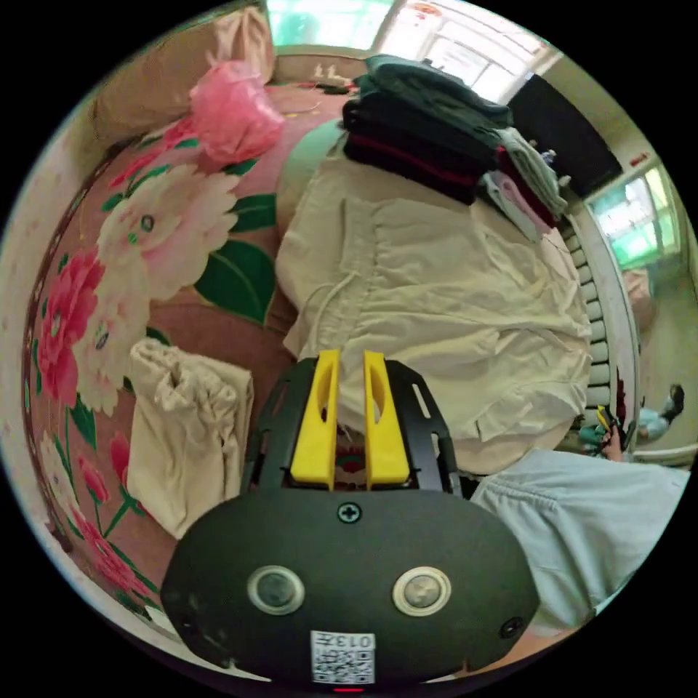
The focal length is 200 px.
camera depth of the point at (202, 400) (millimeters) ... 219
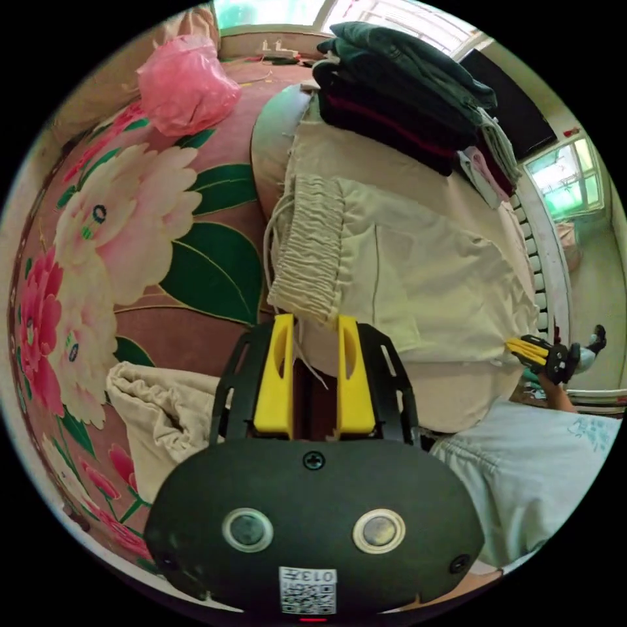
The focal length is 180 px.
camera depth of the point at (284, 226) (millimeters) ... 185
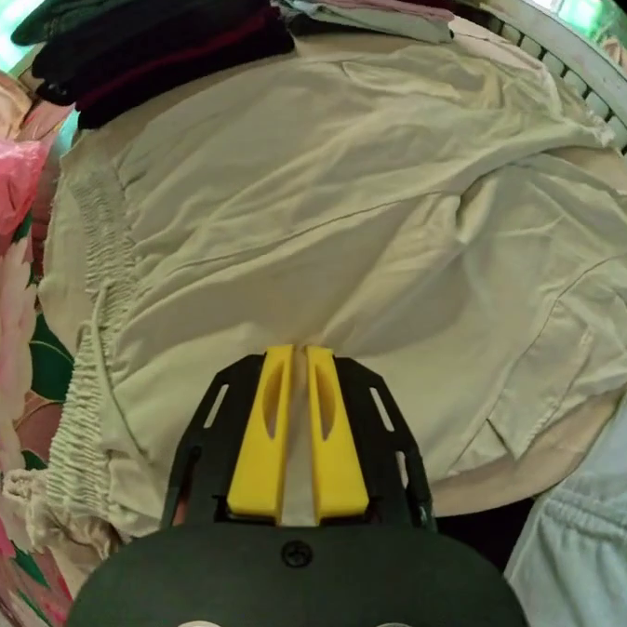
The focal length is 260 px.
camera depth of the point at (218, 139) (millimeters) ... 225
